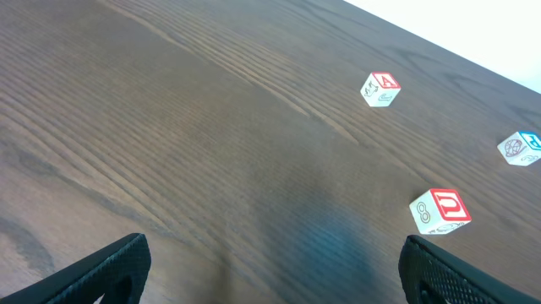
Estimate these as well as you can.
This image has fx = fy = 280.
Prompt: From the camera, how far is the spot at pixel (296, 282)? Give it in millimeters.
Response: approx. 195 mm

Prompt: What's the depth of the spot at pixel (51, 65) in this frame? Give it in millimeters.
Response: approx. 265 mm

Prompt: Given the spot at pixel (97, 276) and the spot at pixel (477, 154), return the one farther from the camera.
Response: the spot at pixel (477, 154)

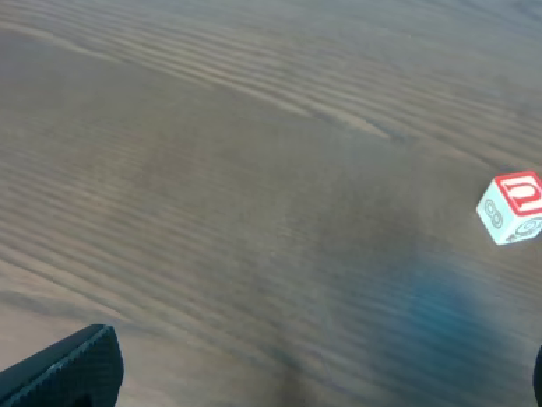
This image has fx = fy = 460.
Prompt: From the camera, how far is the spot at pixel (73, 37)? Give it in millimeters.
Response: approx. 386 mm

Prompt: What's the depth of the spot at pixel (481, 77) in this frame? Give it in millimeters.
Response: approx. 365 mm

Prompt: Given the spot at pixel (369, 14) and the spot at pixel (85, 294), return the one farther from the camera.
Response: the spot at pixel (369, 14)

